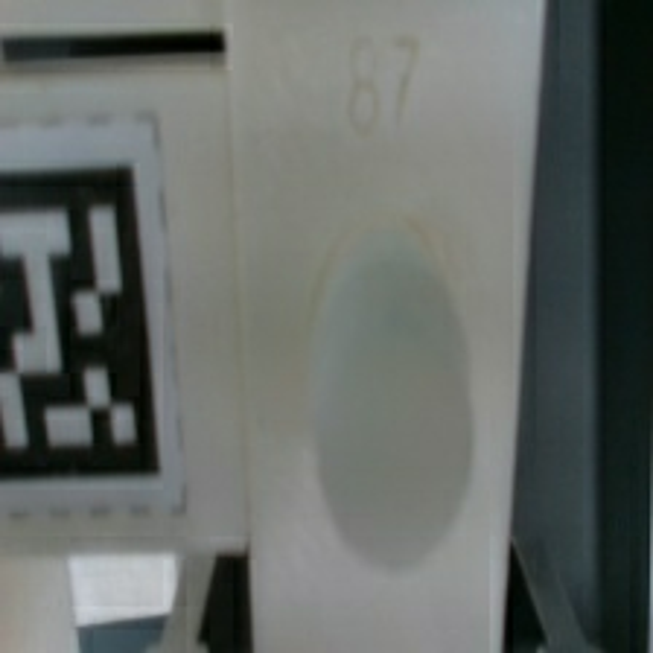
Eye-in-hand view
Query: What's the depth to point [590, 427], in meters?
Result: 0.161
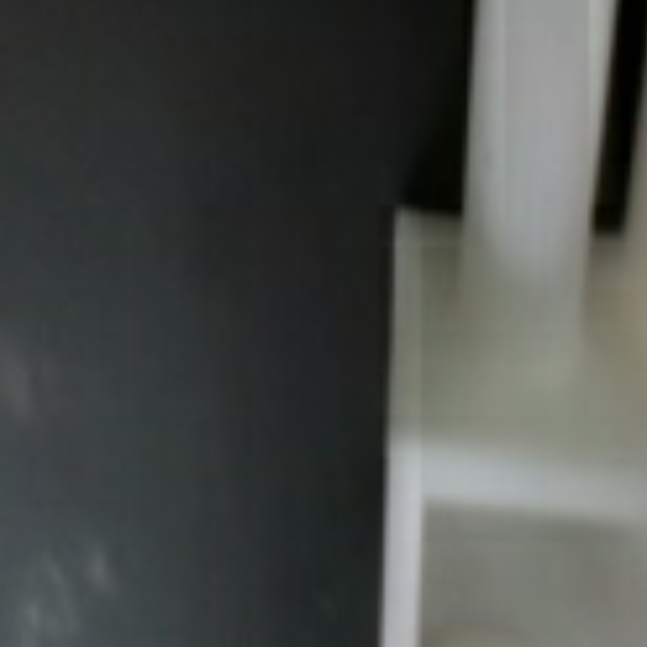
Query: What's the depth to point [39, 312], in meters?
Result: 0.122
